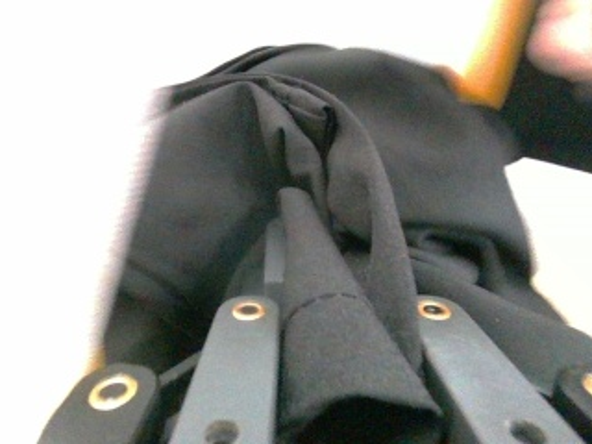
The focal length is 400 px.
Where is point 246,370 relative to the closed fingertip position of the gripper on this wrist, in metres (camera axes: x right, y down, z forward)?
(-0.012, 0.014, -0.056)

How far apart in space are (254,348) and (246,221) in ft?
0.312

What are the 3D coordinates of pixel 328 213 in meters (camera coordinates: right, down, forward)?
(0.010, -0.003, 0.121)

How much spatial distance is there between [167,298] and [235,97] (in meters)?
0.084

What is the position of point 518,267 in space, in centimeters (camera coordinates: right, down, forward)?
(8.3, 1.7, 15.2)

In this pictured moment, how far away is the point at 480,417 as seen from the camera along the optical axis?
5.0 cm

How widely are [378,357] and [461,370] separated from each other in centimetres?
1.2

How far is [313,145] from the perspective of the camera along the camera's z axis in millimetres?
146

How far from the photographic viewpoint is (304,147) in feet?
0.460

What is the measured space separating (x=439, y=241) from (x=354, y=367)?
0.101 meters

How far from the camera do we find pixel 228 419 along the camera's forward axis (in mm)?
48

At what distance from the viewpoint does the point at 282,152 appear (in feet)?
0.488

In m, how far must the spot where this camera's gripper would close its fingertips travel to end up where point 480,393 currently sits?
0.065

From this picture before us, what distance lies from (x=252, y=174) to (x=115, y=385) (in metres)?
0.111

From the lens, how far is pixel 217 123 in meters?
0.162

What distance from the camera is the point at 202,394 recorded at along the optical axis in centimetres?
5.3

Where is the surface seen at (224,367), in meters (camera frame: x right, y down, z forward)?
(-0.011, 0.021, 0.059)

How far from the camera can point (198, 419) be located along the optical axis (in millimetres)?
49

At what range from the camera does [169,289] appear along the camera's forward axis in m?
0.148

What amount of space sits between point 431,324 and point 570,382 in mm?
21
